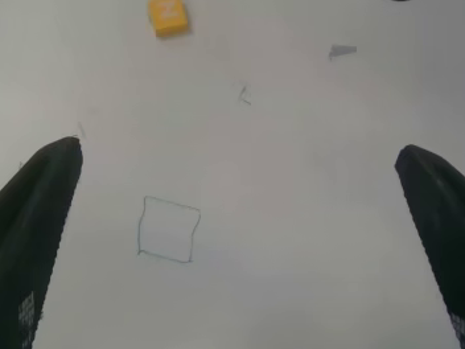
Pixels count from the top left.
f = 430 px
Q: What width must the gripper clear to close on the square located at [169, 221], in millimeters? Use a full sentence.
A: In reality, the square located at [169, 221] is 48 mm wide.
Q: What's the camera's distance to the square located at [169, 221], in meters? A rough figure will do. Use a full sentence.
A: From where the picture was taken, the square located at [169, 221] is about 0.37 m away.
